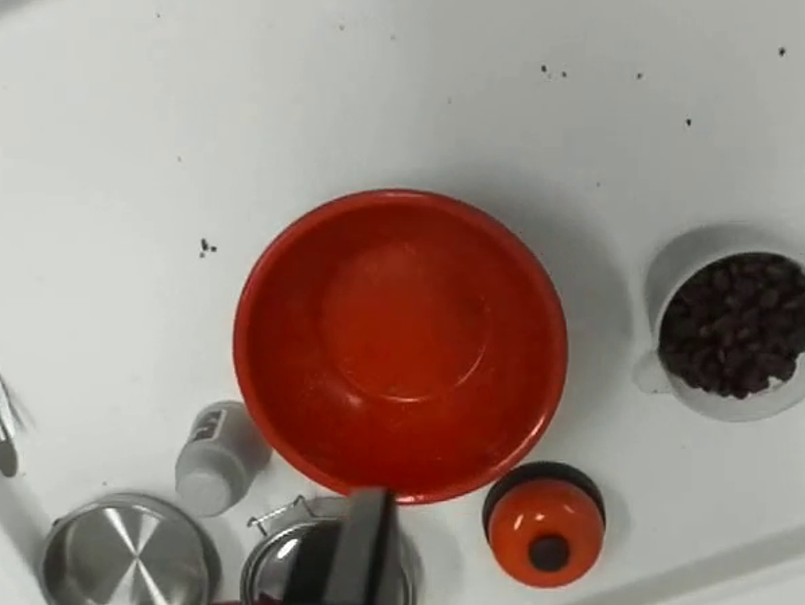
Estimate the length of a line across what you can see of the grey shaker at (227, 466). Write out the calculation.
Actual size ≈ 4.1 cm
Edge pixels: (189, 438), (251, 483)
Apparent size = √((251 - 189)² + (483 - 438)²) = 77 px
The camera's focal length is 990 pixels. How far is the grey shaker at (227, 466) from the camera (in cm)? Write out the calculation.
Depth = focal length · actual size / apparent size = 990 · 4.1 / 77 = 52.7 cm
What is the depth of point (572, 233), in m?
0.51
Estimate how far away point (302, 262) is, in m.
0.49
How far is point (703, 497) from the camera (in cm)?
57.4
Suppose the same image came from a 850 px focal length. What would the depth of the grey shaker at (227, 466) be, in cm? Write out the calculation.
Depth = focal length · actual size / apparent size = 850 · 4.1 / 77 = 45.3 cm
